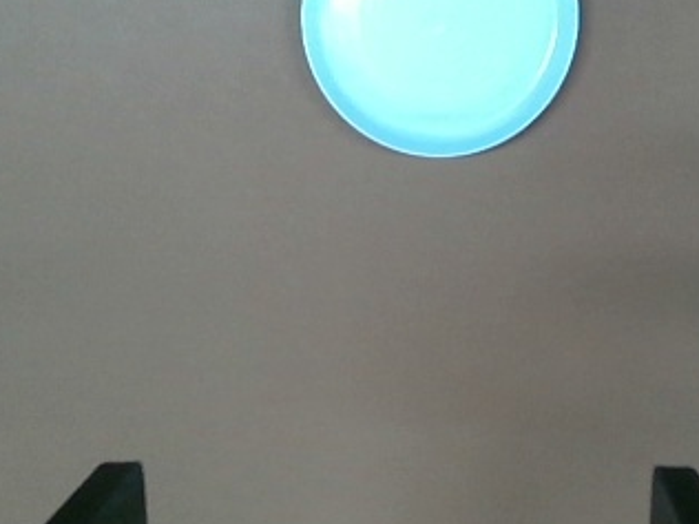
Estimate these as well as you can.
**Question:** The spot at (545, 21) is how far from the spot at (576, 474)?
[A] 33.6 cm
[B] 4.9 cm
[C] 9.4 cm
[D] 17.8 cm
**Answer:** A

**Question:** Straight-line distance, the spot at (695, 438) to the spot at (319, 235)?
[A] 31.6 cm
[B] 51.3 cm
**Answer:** A

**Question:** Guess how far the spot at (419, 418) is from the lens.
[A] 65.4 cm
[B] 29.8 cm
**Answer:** A

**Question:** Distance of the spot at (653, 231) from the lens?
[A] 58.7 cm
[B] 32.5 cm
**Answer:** A

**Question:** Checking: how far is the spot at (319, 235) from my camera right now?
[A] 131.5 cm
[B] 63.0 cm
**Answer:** B

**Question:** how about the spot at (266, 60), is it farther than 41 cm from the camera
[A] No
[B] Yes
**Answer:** B

